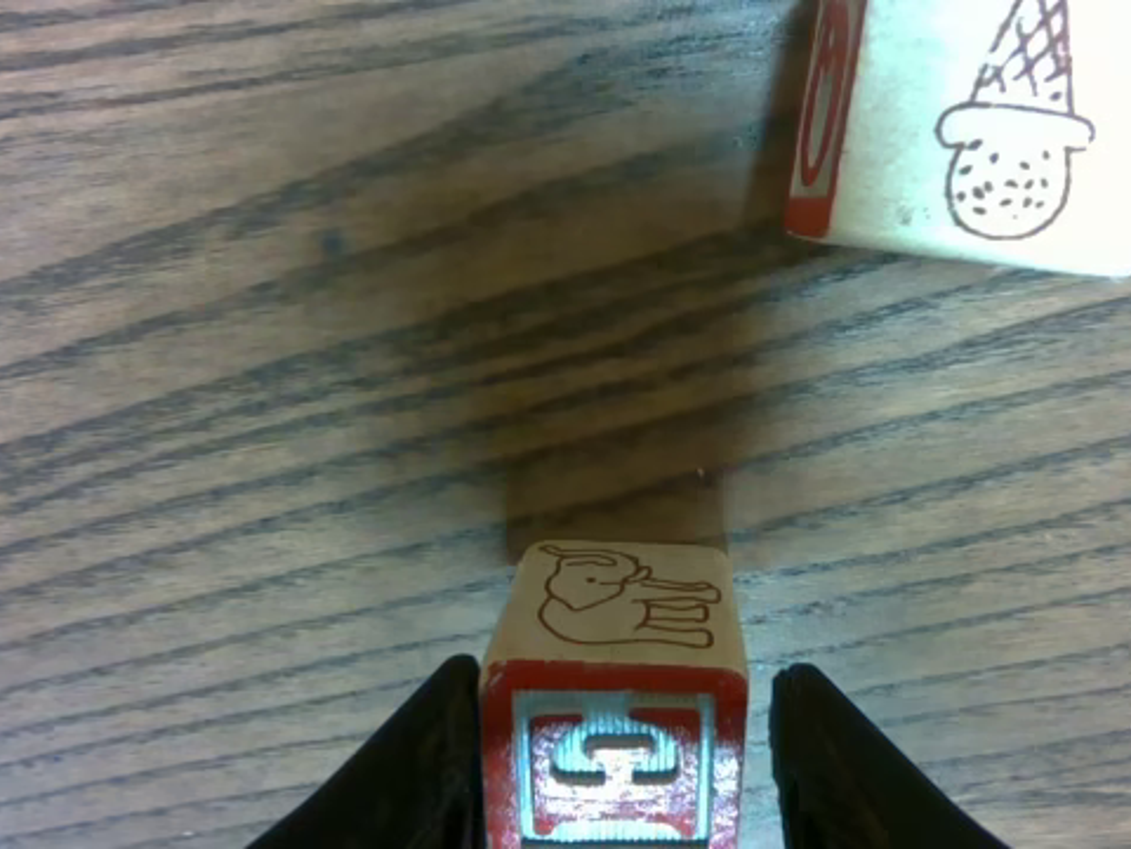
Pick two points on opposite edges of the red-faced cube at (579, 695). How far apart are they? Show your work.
Real span ≈ 2.8 cm
Opposite edges: (481, 695), (745, 695)
Span in pixels = 745 - 481 = 264 px
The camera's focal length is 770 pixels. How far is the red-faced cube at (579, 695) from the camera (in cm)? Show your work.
Distance from the camera = focal length · real span / span in pixels = 770 · 2.8 / 264 = 8.2 cm
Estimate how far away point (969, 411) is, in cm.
10.6
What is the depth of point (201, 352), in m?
0.10
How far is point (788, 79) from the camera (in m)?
0.10
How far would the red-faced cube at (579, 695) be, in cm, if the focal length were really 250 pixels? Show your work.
Distance from the camera = focal length · real span / span in pixels = 250 · 2.8 / 264 = 2.7 cm
